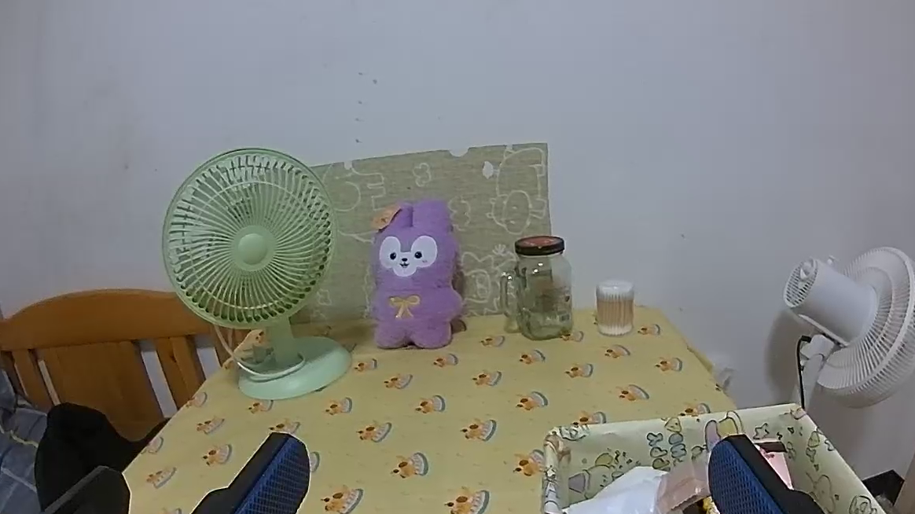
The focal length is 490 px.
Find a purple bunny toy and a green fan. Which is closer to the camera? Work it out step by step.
Purple bunny toy: pixel (417, 275), depth ≈ 69.3 cm
Green fan: pixel (251, 271), depth ≈ 49.6 cm
Comparison: 49.6 < 69.3
Answer: green fan
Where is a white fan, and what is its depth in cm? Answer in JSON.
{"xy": [864, 322], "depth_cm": 64.3}
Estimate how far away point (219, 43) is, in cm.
64.3
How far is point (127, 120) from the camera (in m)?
0.666
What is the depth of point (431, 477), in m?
0.431
